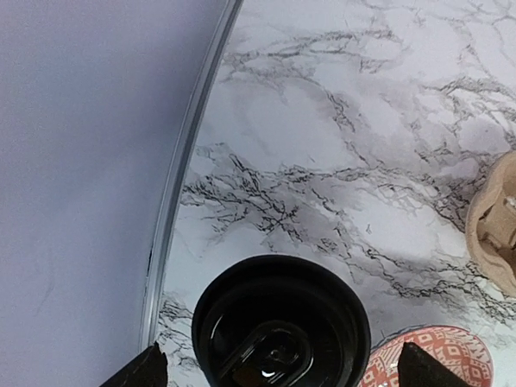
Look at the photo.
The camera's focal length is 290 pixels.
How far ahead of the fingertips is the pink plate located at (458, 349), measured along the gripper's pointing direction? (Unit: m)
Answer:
Approx. 0.051 metres.
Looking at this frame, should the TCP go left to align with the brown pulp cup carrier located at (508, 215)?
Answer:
No.
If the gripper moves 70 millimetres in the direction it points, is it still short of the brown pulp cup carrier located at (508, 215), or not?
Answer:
Yes.
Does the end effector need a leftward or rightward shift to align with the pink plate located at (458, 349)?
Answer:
Right.
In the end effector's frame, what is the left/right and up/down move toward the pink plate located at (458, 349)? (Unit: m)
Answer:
0.131 metres right / 0.074 metres down.
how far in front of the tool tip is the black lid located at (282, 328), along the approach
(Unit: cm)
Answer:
Approx. 2.7 centimetres.
